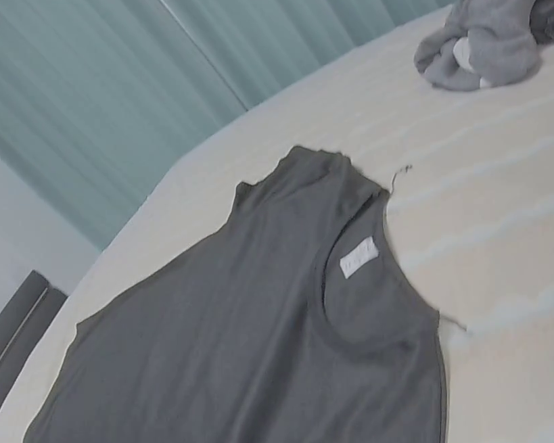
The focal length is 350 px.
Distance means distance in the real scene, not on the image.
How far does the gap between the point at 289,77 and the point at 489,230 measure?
1588mm

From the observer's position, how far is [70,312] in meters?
0.84

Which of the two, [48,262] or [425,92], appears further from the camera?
[48,262]

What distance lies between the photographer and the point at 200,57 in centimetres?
168.5

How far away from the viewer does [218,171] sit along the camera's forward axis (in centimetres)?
88.0

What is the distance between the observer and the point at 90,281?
94.5cm

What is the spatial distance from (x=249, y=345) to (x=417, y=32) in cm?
99.6

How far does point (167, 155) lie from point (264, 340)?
194.6cm

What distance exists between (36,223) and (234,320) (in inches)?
99.14

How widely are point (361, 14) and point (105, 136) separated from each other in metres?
1.50

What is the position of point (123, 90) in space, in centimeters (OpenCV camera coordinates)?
(-81.4, -73.6, 185.1)

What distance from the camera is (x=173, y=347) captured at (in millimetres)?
332

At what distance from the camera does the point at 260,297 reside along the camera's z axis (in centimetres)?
29.9

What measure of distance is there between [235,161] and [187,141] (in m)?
1.22

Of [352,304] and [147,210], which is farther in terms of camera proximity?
[147,210]

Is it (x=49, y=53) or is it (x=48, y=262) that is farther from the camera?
(x=48, y=262)

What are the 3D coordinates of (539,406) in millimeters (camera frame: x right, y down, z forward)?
(119, 75, 116)

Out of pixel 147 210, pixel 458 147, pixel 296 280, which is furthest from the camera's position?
pixel 147 210

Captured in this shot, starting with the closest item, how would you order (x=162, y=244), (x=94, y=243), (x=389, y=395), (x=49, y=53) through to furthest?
(x=389, y=395) < (x=162, y=244) < (x=49, y=53) < (x=94, y=243)

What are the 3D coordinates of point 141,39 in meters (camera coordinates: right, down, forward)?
(-0.658, -0.926, 1.682)

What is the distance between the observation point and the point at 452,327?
180 mm

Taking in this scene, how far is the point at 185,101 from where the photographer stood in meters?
1.83

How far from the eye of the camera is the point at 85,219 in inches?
96.08
